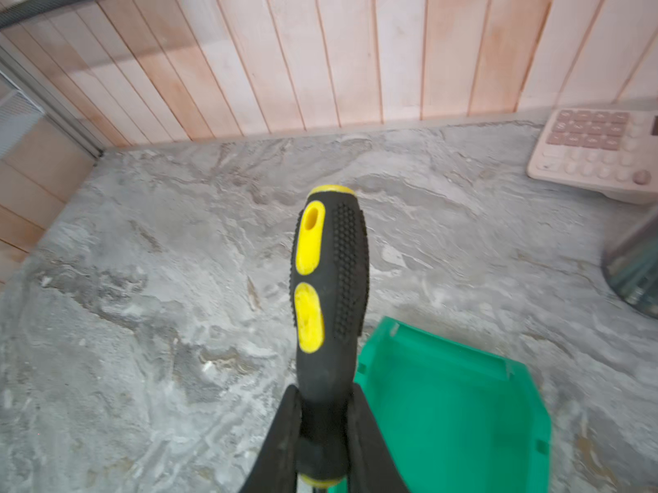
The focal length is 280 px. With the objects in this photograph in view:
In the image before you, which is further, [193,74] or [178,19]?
[193,74]

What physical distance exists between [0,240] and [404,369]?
2.665ft

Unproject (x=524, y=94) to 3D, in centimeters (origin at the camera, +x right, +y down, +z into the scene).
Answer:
(28.7, -21.0, 41.1)

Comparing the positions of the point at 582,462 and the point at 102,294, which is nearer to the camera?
the point at 582,462

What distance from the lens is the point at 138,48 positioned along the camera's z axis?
0.47m

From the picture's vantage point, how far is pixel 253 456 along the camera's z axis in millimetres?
271

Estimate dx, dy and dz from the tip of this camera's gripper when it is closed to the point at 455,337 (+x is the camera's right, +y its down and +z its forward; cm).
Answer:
(13.0, 3.7, 18.6)

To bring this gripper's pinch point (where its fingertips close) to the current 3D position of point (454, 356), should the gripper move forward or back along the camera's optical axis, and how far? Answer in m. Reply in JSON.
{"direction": "forward", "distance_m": 0.143}

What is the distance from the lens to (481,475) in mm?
228

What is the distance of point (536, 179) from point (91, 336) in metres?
0.63

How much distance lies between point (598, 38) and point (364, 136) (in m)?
0.30

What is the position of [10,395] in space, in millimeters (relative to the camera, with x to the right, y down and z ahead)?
(-444, 195, 372)

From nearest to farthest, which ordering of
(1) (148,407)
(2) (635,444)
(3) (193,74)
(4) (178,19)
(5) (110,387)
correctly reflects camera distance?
(2) (635,444), (1) (148,407), (5) (110,387), (4) (178,19), (3) (193,74)

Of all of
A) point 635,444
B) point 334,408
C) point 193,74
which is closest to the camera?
point 334,408

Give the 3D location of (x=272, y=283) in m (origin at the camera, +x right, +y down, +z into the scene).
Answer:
(-0.076, 0.046, 0.361)

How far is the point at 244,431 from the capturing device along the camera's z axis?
28.4cm

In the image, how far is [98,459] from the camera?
30.3cm

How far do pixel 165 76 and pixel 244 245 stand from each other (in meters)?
0.36

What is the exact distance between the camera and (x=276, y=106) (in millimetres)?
509

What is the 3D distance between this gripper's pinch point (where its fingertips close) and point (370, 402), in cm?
17.4

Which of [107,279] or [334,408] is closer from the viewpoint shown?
[334,408]

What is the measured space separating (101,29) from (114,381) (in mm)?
529

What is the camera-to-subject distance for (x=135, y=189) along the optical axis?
54.1 centimetres

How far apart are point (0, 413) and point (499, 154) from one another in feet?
2.46

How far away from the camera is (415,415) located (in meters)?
0.26

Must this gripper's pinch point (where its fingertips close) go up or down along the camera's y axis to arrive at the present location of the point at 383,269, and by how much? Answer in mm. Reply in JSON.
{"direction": "up", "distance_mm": 23}

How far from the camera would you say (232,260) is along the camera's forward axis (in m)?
0.39
